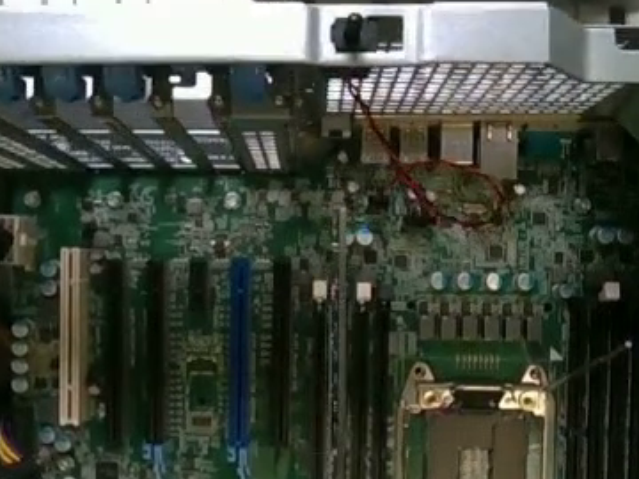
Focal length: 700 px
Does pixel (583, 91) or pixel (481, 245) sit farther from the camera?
My answer is pixel (481, 245).
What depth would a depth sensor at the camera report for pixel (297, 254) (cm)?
It's 34.8 centimeters away.
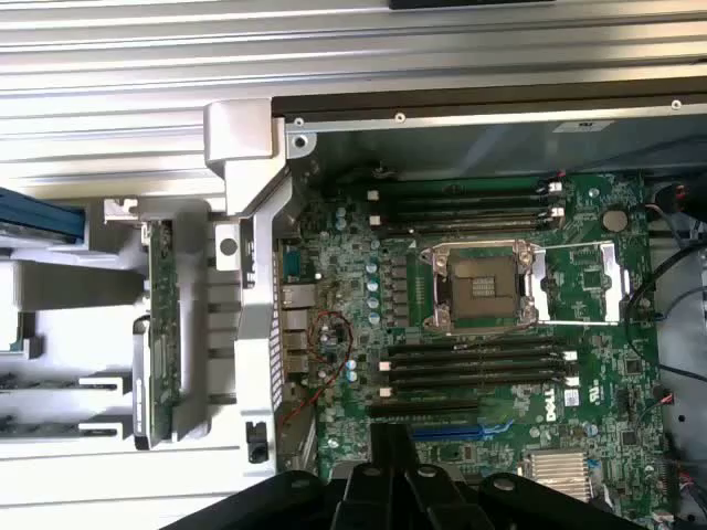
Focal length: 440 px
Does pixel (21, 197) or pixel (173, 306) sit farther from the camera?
My answer is pixel (173, 306).
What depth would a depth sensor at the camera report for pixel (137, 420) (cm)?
It's 29.7 centimeters away.
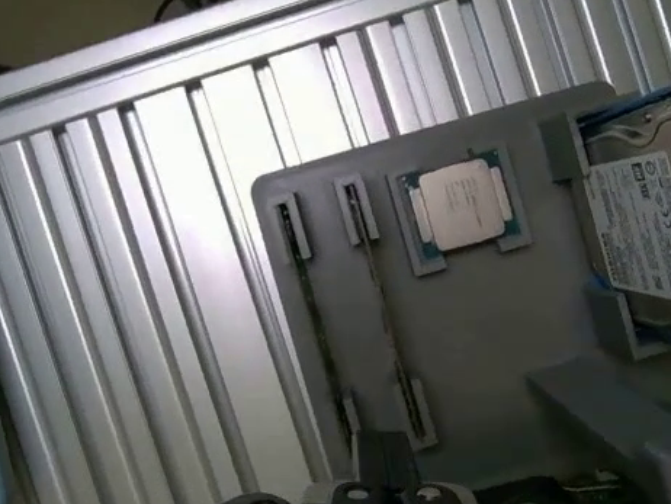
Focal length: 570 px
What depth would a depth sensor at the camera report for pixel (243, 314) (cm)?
It's 32.1 centimeters away.
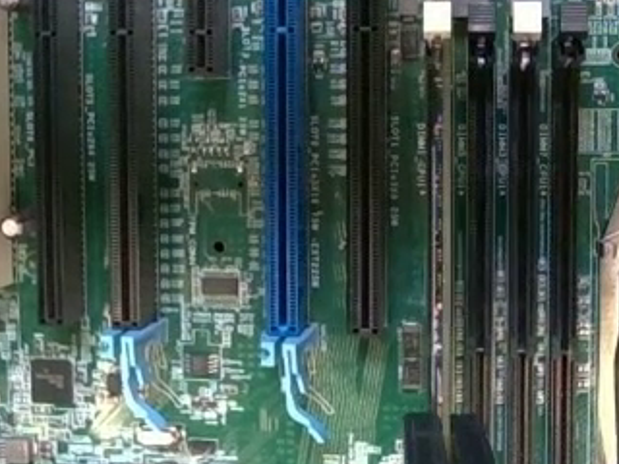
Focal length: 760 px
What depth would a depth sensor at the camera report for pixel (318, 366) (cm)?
It's 20.5 centimeters away.
